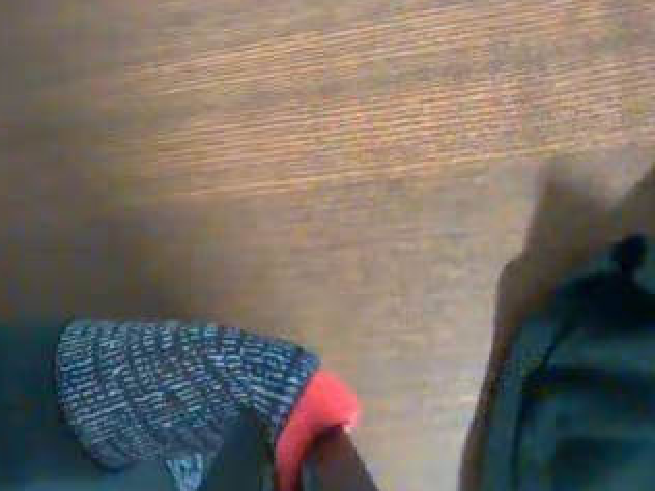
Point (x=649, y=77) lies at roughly 27.4cm from the camera.
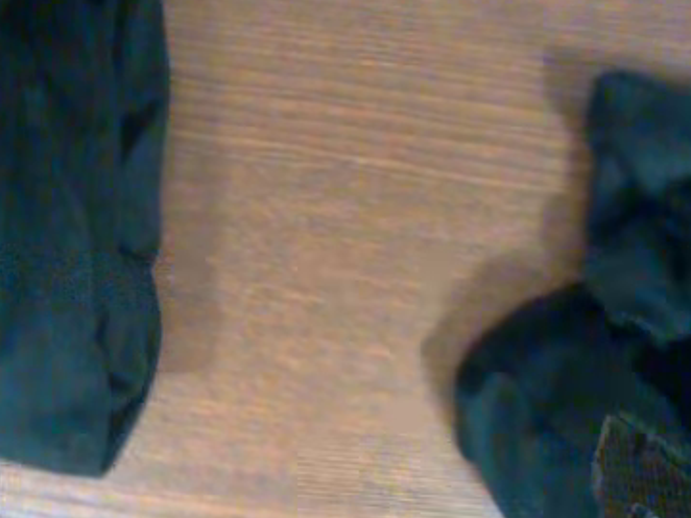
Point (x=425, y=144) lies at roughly 26.5cm from the camera.
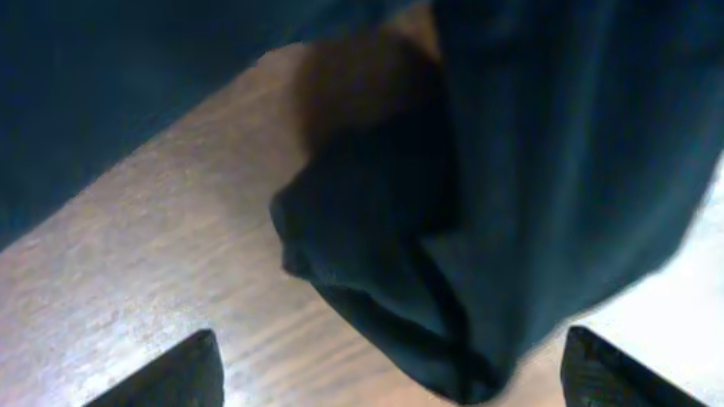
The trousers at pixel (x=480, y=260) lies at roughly 10.7cm from the camera.
